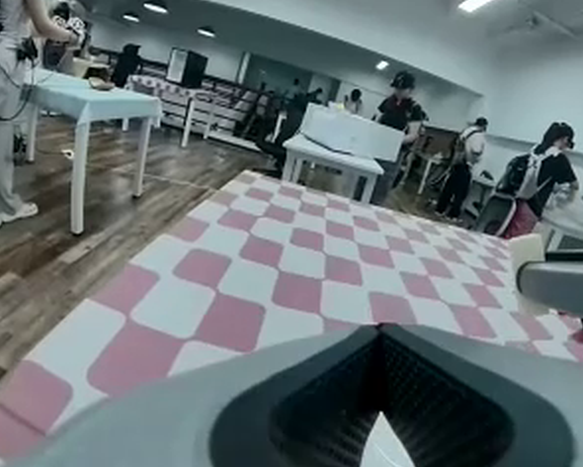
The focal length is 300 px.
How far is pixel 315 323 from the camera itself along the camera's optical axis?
1.210 ft

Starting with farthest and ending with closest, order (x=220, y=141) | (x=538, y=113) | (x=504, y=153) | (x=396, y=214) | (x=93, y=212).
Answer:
(x=220, y=141)
(x=504, y=153)
(x=538, y=113)
(x=93, y=212)
(x=396, y=214)

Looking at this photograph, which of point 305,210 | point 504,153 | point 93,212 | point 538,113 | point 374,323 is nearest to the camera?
point 374,323

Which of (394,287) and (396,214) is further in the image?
(396,214)

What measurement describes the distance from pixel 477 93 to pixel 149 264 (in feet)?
17.53

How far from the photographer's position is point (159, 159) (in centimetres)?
317.1

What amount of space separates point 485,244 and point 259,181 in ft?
2.31

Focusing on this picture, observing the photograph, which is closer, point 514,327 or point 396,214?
point 514,327

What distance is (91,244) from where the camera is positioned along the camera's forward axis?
160.7cm

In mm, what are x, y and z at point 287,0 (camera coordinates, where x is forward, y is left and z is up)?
(3709, 231, 3421)

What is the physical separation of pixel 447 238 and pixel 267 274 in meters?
0.57

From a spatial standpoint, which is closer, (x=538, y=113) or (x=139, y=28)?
(x=538, y=113)

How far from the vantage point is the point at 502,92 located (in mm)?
3555

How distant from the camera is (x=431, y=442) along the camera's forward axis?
0.08 meters

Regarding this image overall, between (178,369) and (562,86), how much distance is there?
14.329 feet

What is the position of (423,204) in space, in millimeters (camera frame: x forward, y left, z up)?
(4117, -1951, 397)

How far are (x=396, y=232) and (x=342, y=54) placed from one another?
17.540ft

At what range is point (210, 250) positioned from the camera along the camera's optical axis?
0.47m

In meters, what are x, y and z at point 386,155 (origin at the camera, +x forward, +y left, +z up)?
(1.965, -0.656, 0.546)

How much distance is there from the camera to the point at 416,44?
3.75m

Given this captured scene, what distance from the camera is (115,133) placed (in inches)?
142.03

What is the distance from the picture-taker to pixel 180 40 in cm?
505.6

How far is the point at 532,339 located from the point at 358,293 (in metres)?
0.30
